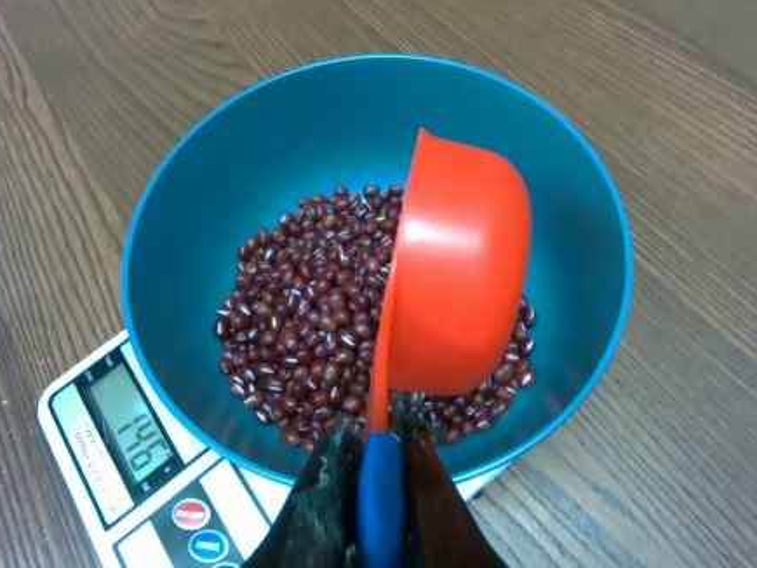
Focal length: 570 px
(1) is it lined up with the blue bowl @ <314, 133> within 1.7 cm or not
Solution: no
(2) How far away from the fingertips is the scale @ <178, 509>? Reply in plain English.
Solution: Looks like 17.1 cm.
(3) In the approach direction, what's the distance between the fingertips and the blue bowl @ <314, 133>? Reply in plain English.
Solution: Roughly 17.7 cm.
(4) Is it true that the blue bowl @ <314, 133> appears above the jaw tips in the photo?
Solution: Yes.
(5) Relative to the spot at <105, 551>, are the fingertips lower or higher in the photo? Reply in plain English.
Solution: The fingertips are higher in the photo.
